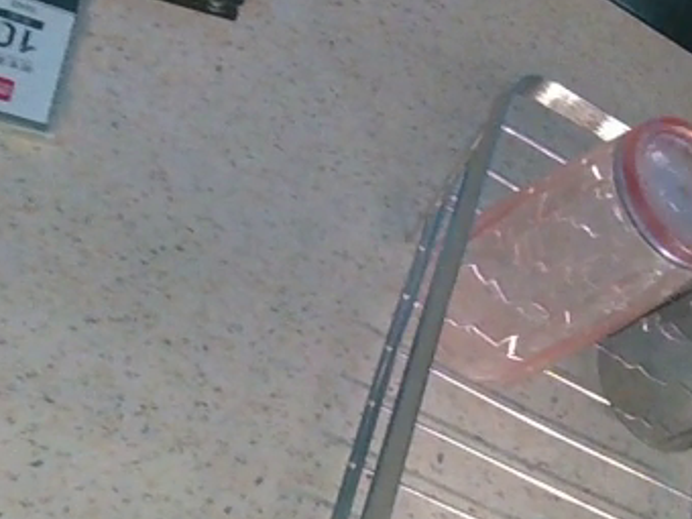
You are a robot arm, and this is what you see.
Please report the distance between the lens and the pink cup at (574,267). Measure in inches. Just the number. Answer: 12.0
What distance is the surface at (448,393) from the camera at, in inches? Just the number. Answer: 16.0
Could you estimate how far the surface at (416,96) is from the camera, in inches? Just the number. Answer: 19.0
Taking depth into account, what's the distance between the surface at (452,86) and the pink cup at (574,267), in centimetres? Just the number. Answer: 22.6
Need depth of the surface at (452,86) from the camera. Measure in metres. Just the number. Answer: 0.500
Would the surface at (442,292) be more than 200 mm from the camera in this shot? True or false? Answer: true
